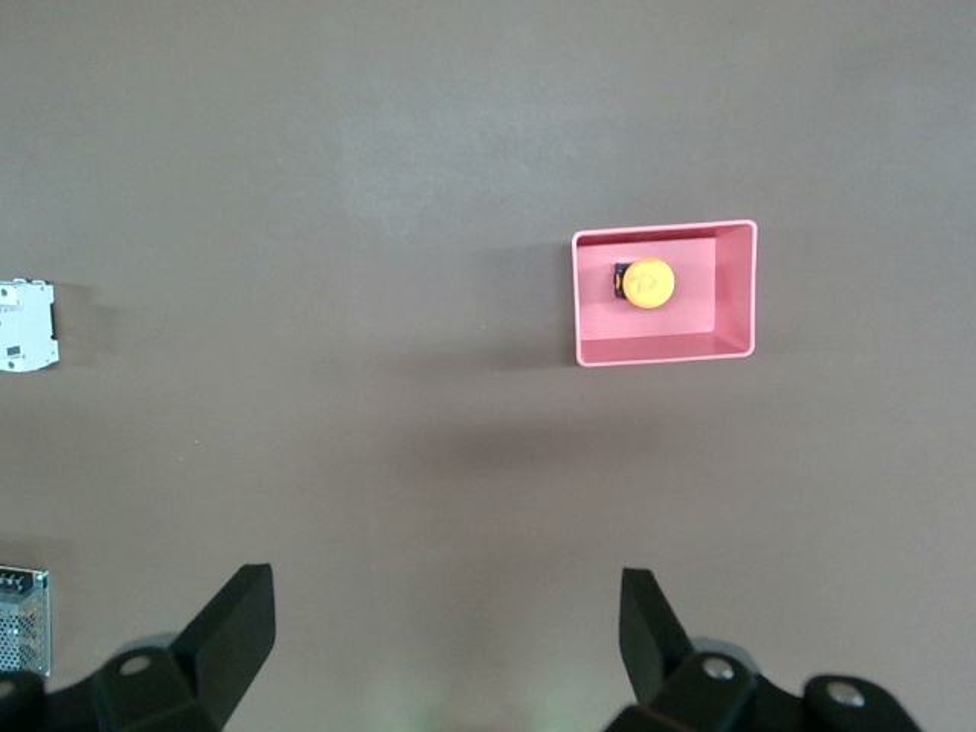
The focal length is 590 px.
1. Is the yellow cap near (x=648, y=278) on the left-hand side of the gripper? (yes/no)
No.
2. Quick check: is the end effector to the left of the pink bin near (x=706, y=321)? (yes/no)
Yes.
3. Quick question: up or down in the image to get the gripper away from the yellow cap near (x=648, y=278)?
Down.
